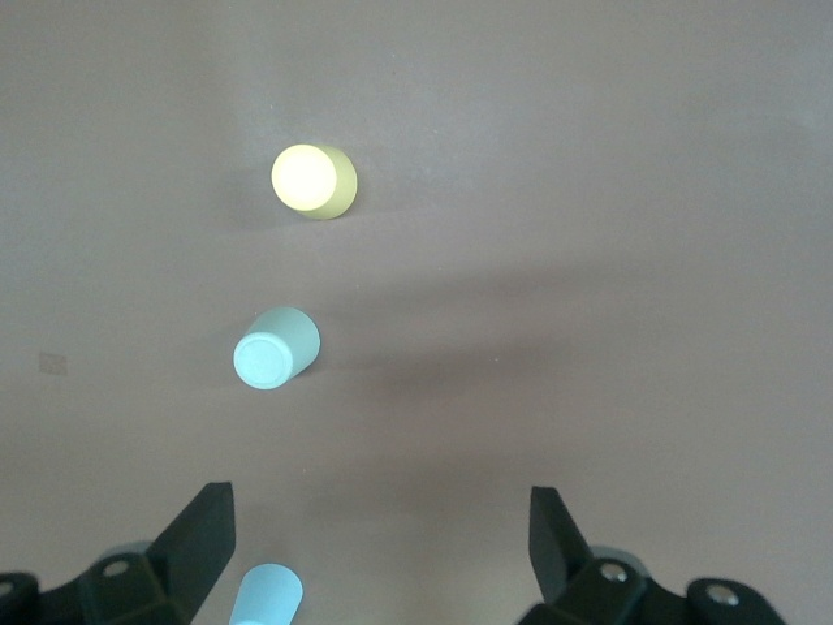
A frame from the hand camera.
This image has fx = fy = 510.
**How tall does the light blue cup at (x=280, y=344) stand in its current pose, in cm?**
Its top is 8.5 cm up.

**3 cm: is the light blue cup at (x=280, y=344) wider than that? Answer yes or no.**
yes

